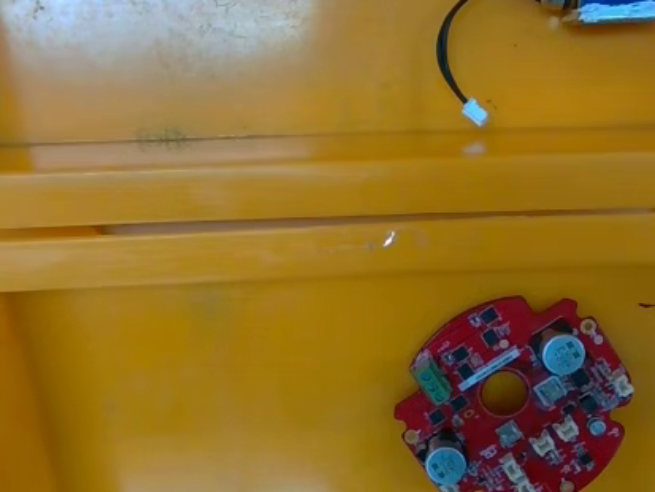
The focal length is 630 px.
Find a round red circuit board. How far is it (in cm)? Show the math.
Location: (509, 403)
Endpoints: (424, 469), (608, 341)
Span in pixels = sqrt((608 - 424)^2 + (469 - 341)^2) = 224 px
Actual span ≈ 8.9 cm
Distance from the camera = focal length * actual span / span in pixels = 630 * 8.9 / 224 = 25.0 cm
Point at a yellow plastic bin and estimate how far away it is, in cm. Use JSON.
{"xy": [191, 483], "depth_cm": 27.4}
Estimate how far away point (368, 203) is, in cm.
17.2
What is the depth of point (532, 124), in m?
0.226
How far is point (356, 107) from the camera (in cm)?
22.3
